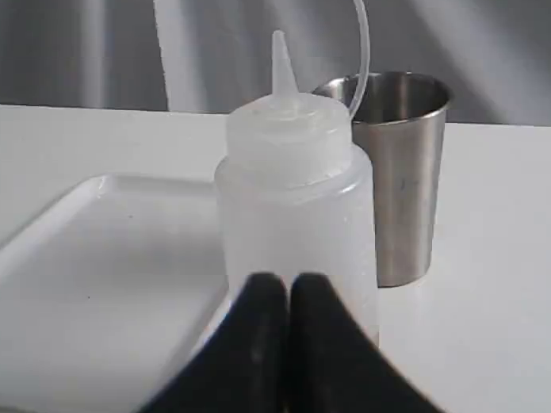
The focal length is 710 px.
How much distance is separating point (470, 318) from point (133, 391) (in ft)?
0.690

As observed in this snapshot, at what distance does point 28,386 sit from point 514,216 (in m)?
0.370

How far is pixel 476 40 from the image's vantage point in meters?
1.091

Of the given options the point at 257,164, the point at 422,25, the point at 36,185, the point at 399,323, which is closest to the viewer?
the point at 257,164

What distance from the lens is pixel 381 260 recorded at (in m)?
0.473

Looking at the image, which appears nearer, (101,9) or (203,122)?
(203,122)

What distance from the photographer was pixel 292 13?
114.2 cm

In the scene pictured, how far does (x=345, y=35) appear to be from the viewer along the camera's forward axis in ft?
3.731

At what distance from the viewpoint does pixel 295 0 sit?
113.2cm

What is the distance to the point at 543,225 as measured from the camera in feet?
1.776

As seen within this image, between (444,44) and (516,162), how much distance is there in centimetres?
52.2

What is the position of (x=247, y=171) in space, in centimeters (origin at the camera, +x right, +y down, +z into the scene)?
(-1.2, -1.5, 29.5)

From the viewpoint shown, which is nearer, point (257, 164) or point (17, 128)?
point (257, 164)

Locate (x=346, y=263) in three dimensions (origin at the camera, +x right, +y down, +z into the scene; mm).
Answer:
(31, 25, 313)

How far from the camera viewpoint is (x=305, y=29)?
3.772 feet

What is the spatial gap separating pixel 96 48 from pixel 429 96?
0.930 meters

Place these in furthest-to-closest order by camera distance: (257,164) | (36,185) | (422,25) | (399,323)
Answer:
(422,25)
(36,185)
(399,323)
(257,164)

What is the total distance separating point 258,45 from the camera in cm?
118.3

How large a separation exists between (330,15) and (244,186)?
0.890m

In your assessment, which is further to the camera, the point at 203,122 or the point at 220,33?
the point at 220,33

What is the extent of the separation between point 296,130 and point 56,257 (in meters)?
0.306

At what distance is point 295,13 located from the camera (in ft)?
3.746

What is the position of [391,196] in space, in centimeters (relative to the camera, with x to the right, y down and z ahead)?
(7.3, -0.7, 44.4)
